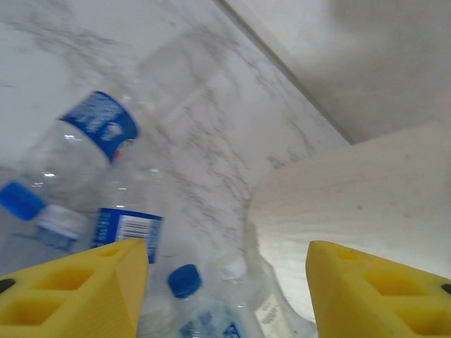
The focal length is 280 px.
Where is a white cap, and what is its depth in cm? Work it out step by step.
Pixel: (234, 267)
Opposite edges: (232, 254), (233, 278)
Size in the image = √((233 − 232)² + (278 − 254)²) = 24 px
True size ≈ 3.0 cm
Distance = focal length × true size ÷ size in the image = 280 × 3.0 ÷ 24 = 35.0 cm
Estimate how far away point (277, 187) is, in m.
0.358
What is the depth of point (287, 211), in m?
0.319
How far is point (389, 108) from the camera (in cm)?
53.5
